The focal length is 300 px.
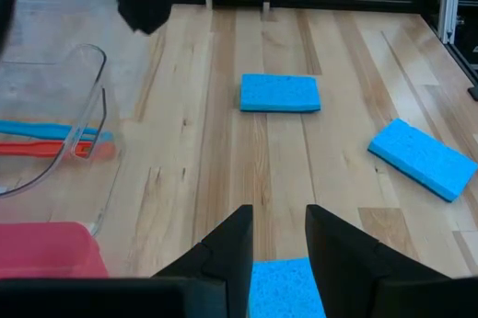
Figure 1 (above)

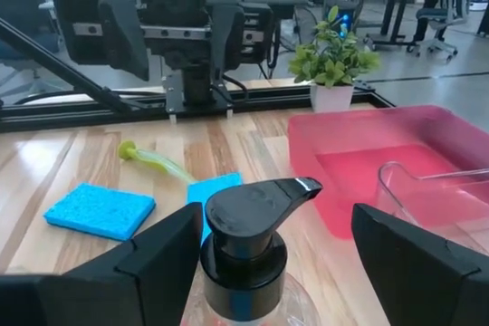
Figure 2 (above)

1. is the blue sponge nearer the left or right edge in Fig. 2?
left
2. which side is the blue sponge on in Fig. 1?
right
